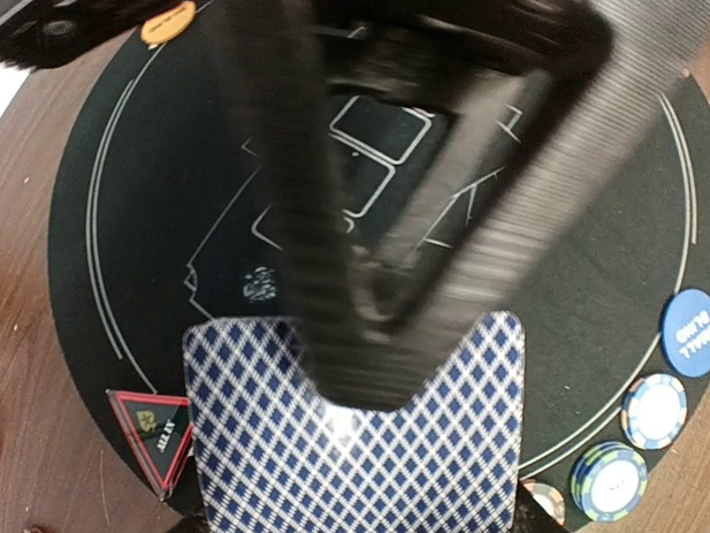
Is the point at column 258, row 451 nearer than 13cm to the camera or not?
Yep.
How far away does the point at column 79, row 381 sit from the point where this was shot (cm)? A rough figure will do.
Around 20cm.
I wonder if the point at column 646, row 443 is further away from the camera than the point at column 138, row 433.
Nope.
